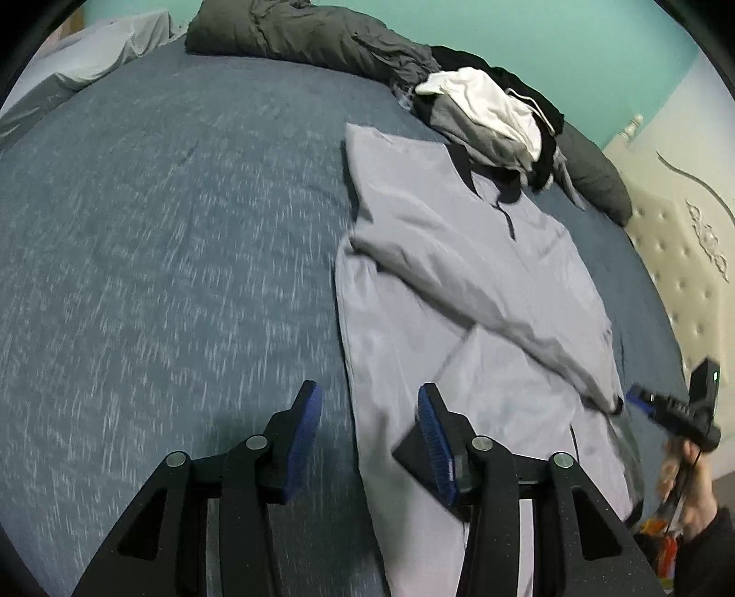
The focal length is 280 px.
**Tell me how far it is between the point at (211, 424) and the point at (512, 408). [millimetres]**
236 millimetres

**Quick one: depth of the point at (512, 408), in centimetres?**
22.3 centimetres

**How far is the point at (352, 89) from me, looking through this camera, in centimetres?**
46.4 centimetres

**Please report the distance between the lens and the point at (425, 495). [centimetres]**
16.4 centimetres

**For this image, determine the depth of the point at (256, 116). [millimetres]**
307 millimetres

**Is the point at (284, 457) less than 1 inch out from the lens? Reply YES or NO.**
NO

